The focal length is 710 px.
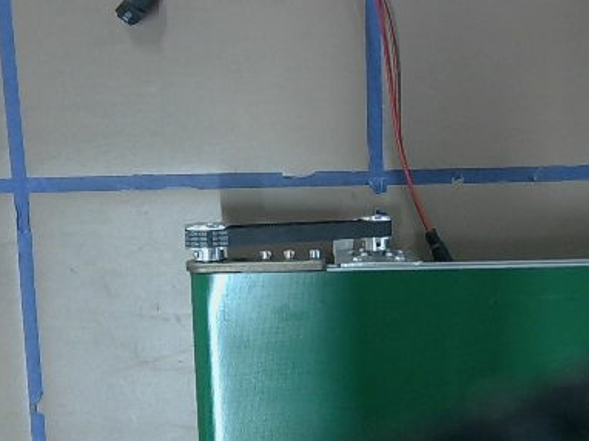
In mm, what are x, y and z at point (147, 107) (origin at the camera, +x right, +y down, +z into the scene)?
(-97, -74, 477)

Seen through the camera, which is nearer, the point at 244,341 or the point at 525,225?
the point at 244,341

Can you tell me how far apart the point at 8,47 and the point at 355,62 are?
0.227 m

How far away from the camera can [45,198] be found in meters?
0.486

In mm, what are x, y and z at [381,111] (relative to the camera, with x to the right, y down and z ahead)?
(57, -71, 470)

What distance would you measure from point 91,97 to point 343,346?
23.3 cm

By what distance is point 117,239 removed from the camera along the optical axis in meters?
0.487

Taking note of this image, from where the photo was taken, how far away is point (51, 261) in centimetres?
49.1

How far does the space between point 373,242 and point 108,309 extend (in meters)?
0.191

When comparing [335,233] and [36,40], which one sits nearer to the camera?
[335,233]

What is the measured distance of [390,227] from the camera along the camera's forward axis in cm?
43.8

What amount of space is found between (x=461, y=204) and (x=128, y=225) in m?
0.224

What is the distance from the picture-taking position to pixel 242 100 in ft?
1.554

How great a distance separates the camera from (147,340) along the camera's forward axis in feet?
1.617

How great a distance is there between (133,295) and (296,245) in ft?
0.435

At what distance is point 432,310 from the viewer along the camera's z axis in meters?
0.407

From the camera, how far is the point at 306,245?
0.433 metres

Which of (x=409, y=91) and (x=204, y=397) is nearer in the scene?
(x=204, y=397)

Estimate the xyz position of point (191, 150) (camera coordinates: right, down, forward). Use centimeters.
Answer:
(-6.8, -4.6, 47.9)

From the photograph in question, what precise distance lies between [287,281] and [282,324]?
0.026 meters

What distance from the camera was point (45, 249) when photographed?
1.608ft
